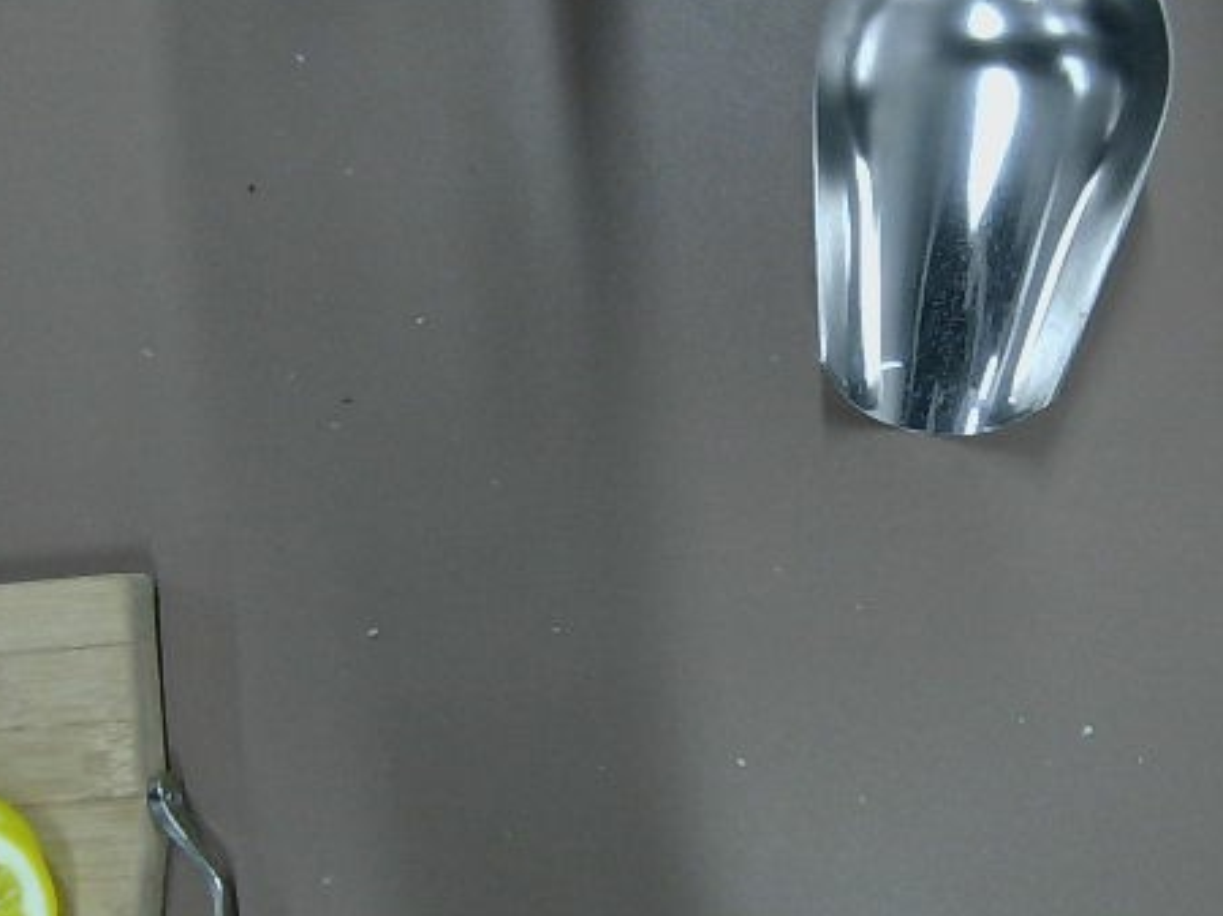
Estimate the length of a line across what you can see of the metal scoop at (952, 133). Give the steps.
Physical span ≈ 9.4 cm
Edge pixels: (816, 133), (1156, 133)
Apparent span = 1156 − 816 = 340 px
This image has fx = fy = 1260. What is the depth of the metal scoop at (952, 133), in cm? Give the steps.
Depth = focal length × physical span / apparent span = 1260 × 9.4 / 340 = 34.8 cm
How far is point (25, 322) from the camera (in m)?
0.392
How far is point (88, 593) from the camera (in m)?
0.370
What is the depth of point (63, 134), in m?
0.395
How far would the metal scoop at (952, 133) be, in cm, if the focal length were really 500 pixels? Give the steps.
Depth = focal length × physical span / apparent span = 500 × 9.4 / 340 = 13.8 cm
